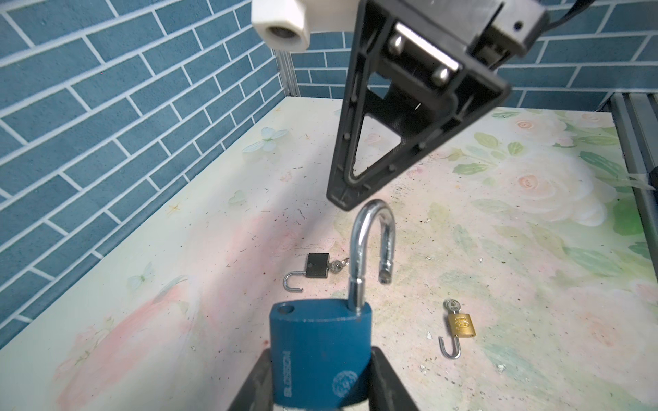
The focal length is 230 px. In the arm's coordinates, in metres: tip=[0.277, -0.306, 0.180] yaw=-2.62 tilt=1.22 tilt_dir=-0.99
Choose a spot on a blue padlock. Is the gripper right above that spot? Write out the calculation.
Blue padlock: pixel (318, 330)
Going straight down, the gripper lands at: (318, 358)
Error right in the image ~ 0.005 m
Error up in the image ~ 0.002 m
Image right, in the arm's axes = (cos(yaw), sin(yaw)) = (cos(-2.62), sin(-2.62)) = (-0.867, -0.498)
Image up, in the arm's axes = (-sin(yaw), cos(yaw)) = (0.498, -0.867)
Move = error right * image right + error up * image up = 0.005 * (-0.867, -0.498) + 0.002 * (0.498, -0.867) = (-0.003, -0.004) m
New position = tip + move = (0.277, -0.306) + (-0.003, -0.004) = (0.274, -0.310) m
Distance to move = sqrt((-0.003)**2 + (-0.004)**2) = 0.005 m
Lined up (within 0.02 m)? 0.005 < 0.02, so yes
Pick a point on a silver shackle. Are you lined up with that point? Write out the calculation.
Silver shackle: pixel (375, 207)
Going straight down, the gripper lands at: (318, 358)
Error right in the image ~ 0.030 m
Error up in the image ~ 0.038 m
Image right, in the arm's axes = (cos(yaw), sin(yaw)) = (cos(-2.62), sin(-2.62)) = (-0.867, -0.498)
Image up, in the arm's axes = (-sin(yaw), cos(yaw)) = (0.498, -0.867)
Move = error right * image right + error up * image up = 0.030 * (-0.867, -0.498) + 0.038 * (0.498, -0.867) = (-0.007, -0.048) m
New position = tip + move = (0.277, -0.306) + (-0.007, -0.048) = (0.270, -0.354) m
Distance to move = sqrt((-0.007)**2 + (-0.048)**2) = 0.049 m
Lined up (within 0.02 m)? 0.049 >= 0.02, so no
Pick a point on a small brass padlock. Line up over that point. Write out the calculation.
Small brass padlock: pixel (460, 321)
Going straight down, the gripper lands at: (318, 358)
Error right in the image ~ 0.122 m
Error up in the image ~ 0.065 m
Image right, in the arm's axes = (cos(yaw), sin(yaw)) = (cos(-2.62), sin(-2.62)) = (-0.867, -0.498)
Image up, in the arm's axes = (-sin(yaw), cos(yaw)) = (0.498, -0.867)
Move = error right * image right + error up * image up = 0.122 * (-0.867, -0.498) + 0.065 * (0.498, -0.867) = (-0.073, -0.117) m
New position = tip + move = (0.277, -0.306) + (-0.073, -0.117) = (0.204, -0.423) m
Distance to move = sqrt((-0.073)**2 + (-0.117)**2) = 0.138 m
Lined up before the move (within 0.02 m)? 0.138 >= 0.02, so no
